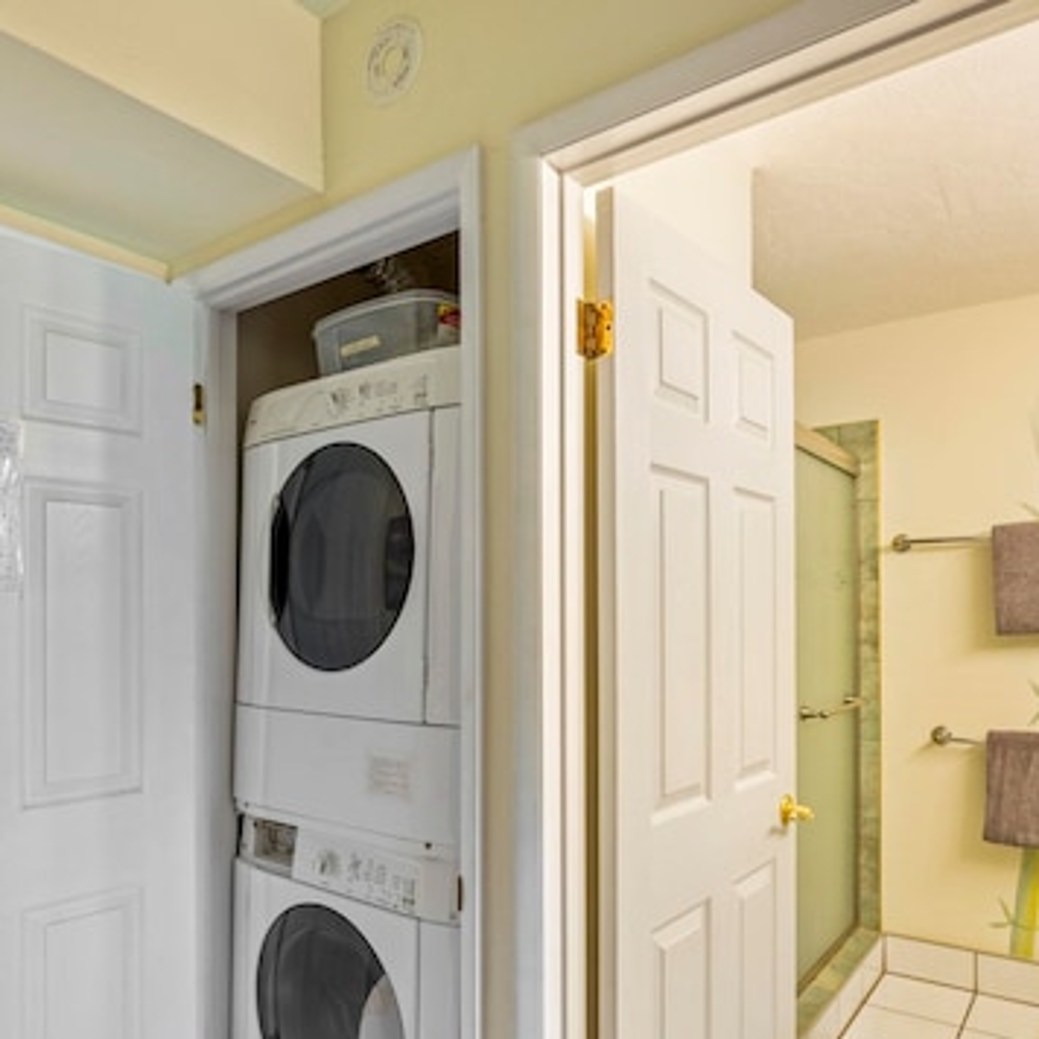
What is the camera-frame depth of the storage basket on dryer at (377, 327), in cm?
171.1
